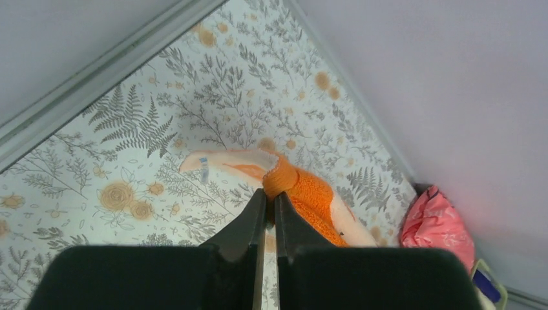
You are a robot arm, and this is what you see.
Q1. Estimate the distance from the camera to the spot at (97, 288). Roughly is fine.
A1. 31 mm

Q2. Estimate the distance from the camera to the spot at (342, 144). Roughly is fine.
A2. 631 mm

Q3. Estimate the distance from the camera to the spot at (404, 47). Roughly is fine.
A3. 494 mm

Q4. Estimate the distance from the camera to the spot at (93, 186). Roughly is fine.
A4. 399 mm

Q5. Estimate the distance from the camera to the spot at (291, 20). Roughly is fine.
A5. 569 mm

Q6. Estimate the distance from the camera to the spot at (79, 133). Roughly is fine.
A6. 392 mm

